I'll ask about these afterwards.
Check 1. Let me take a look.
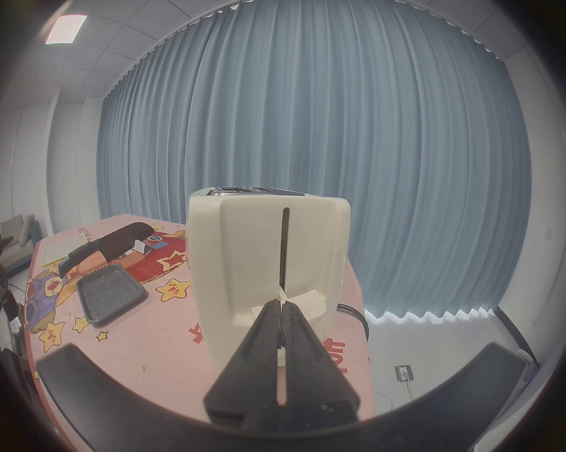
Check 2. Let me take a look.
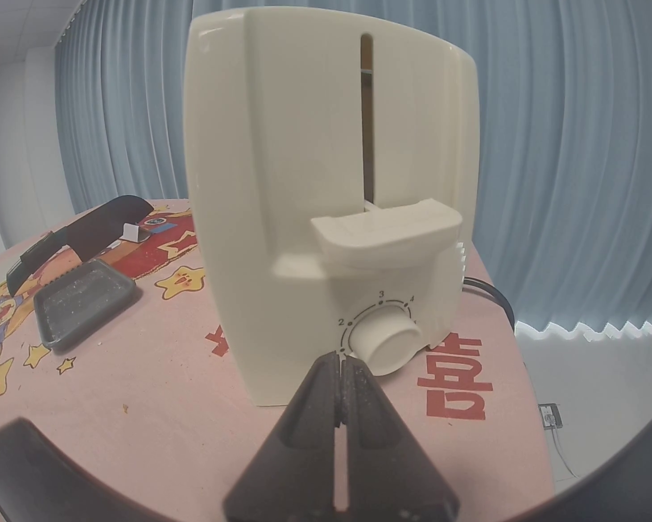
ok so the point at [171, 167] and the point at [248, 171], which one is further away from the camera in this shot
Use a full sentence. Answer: Between the point at [171, 167] and the point at [248, 171], the greater distance from the camera belongs to the point at [171, 167].
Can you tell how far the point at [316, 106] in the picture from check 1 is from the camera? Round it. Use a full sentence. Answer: From the lens, the point at [316, 106] in the picture from check 1 is about 30 inches away.
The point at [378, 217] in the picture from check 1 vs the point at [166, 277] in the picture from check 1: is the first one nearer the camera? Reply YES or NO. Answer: NO
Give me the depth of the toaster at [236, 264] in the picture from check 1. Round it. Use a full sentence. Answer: In camera coordinates, the toaster at [236, 264] in the picture from check 1 has a depth of 3 inches.
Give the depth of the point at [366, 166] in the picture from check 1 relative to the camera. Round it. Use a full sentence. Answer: The range from the camera to the point at [366, 166] in the picture from check 1 is 30 inches.
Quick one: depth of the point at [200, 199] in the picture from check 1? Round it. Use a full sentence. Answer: The point at [200, 199] in the picture from check 1 lies at roughly 3 inches from the camera.
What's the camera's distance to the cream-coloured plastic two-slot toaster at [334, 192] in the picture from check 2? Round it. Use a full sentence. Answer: The image puts the cream-coloured plastic two-slot toaster at [334, 192] in the picture from check 2 at a depth of 3 inches.
